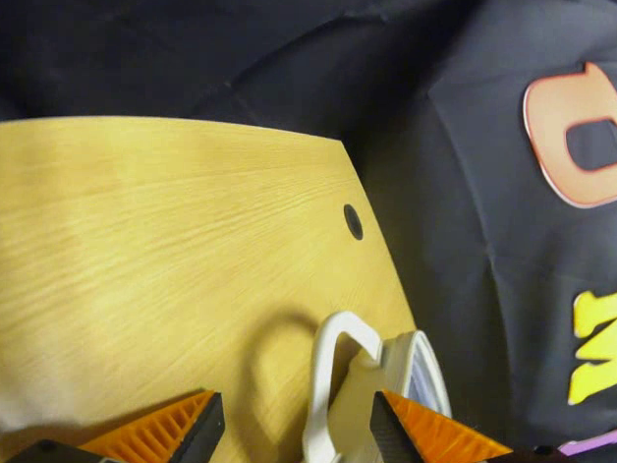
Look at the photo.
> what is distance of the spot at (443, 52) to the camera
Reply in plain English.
409 millimeters.
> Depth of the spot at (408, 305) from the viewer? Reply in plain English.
It's 546 millimeters away.
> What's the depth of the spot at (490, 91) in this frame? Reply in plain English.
Maybe 407 millimeters.
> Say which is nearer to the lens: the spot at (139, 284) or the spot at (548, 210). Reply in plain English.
The closer one is the spot at (139, 284).
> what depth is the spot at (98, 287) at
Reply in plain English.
Somewhere near 98 millimeters.
